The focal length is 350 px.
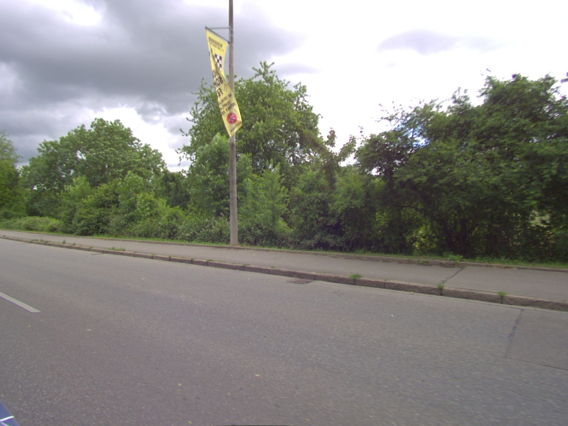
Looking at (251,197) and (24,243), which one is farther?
(24,243)

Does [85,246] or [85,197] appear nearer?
[85,246]

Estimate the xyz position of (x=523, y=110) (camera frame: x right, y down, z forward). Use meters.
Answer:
(5.68, -2.36, 8.87)

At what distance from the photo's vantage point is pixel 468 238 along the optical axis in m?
11.0

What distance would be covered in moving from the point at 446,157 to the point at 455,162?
2.80 feet

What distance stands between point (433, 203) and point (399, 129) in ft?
7.04

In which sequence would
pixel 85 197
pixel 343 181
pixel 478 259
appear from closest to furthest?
pixel 478 259, pixel 343 181, pixel 85 197

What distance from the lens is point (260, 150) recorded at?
25.9 meters

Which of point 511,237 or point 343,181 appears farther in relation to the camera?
point 343,181

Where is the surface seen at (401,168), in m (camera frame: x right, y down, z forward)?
(2.89, -1.08, 8.99)

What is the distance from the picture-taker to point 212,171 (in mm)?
19458

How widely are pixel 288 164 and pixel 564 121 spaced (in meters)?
20.4

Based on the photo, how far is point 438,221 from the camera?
11.7 meters

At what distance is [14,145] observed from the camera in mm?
54717

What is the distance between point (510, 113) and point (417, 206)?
3287mm

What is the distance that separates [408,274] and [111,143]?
44.9 meters

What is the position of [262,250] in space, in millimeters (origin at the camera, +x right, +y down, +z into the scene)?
(-737, 1259, 12207)

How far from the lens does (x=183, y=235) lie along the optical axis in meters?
17.2

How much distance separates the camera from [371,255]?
10.0 metres

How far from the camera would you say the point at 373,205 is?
34.3 ft

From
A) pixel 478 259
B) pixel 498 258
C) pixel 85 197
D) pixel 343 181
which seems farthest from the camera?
pixel 85 197

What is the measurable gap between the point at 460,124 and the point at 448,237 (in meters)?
3.17

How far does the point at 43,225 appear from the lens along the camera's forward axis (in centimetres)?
3190
